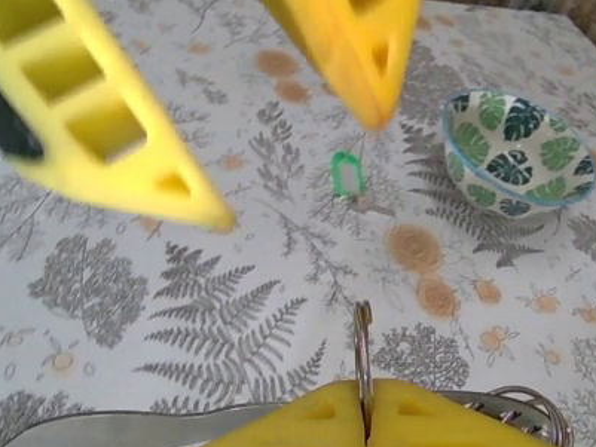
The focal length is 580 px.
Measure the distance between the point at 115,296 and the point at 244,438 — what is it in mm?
272

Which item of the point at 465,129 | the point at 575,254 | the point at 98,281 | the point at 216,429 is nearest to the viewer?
the point at 216,429

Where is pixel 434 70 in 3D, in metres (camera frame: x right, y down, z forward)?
(0.136, -0.152, 0.558)

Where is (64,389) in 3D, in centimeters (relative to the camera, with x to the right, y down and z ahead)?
(-11.0, 7.9, 29.3)

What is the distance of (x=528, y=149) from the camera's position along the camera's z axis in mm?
458

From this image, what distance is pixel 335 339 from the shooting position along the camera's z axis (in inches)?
13.32

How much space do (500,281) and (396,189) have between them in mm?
101

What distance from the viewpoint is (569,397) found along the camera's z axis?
34.2 cm

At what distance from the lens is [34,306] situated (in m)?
0.317

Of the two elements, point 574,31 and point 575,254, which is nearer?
point 575,254

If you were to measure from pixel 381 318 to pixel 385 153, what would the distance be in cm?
15.5

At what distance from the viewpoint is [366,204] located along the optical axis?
0.415 m

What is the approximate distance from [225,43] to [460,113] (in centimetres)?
21.6

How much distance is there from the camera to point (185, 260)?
0.355 meters

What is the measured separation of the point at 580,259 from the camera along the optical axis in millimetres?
423

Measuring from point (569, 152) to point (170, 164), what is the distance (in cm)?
40.5

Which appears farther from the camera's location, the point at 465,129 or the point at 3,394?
the point at 465,129

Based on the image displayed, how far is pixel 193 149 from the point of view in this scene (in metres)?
0.418

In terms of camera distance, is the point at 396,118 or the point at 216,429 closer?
the point at 216,429

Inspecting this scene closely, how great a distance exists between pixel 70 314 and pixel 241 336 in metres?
0.089

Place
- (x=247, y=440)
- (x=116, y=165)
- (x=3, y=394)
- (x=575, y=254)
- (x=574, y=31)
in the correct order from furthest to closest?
(x=574, y=31), (x=575, y=254), (x=3, y=394), (x=116, y=165), (x=247, y=440)

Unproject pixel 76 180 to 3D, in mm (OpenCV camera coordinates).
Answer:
(-37, -7, 102)

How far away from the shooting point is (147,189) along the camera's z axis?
10.5cm
